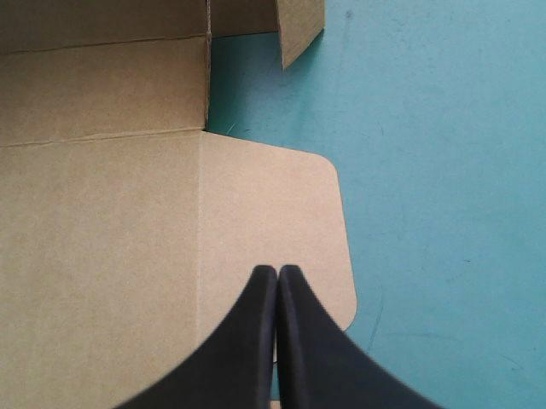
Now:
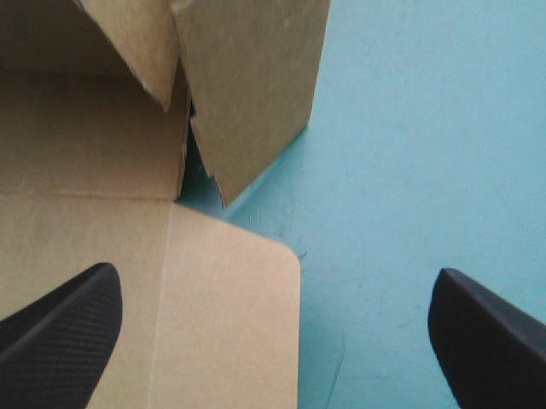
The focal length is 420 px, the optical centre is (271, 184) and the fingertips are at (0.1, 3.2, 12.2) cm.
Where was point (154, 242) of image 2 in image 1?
[188, 166]
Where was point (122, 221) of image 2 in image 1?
[154, 153]
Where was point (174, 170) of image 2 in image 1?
[199, 104]
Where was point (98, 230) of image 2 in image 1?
[131, 163]
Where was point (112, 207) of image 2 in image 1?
[143, 142]
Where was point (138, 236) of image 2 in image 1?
[171, 163]
